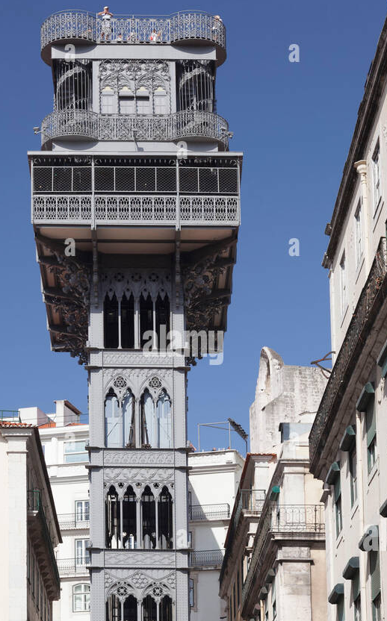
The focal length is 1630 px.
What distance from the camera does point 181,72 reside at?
193ft

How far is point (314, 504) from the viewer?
44368 millimetres

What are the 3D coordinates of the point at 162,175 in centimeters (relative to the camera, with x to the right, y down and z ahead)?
(-106, -462, 5615)

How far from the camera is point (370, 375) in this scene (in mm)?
30029

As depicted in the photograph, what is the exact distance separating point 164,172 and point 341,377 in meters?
25.3

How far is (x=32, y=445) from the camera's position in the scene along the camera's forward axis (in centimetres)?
5626

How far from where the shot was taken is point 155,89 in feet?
192

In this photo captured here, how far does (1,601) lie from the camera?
53380 mm

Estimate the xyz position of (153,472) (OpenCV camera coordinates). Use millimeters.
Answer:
(-1349, 5483, 54840)

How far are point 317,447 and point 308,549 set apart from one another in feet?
30.6

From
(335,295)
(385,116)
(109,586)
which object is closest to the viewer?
(385,116)

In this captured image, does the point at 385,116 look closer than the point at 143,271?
Yes

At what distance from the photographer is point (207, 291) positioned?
57992 mm

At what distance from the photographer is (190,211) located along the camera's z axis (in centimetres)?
5588

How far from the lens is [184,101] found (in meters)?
58.3

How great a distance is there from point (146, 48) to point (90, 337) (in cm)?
1081

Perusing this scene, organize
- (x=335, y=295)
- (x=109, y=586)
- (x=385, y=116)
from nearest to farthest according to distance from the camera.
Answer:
(x=385, y=116), (x=335, y=295), (x=109, y=586)

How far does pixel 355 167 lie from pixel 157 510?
2486 cm

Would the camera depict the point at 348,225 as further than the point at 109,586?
No

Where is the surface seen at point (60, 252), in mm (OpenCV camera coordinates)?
(-4639, -2012, 56796)

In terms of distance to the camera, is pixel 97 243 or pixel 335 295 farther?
pixel 97 243

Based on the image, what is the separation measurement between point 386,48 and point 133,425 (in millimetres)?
28993

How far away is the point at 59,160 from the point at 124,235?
11.2ft
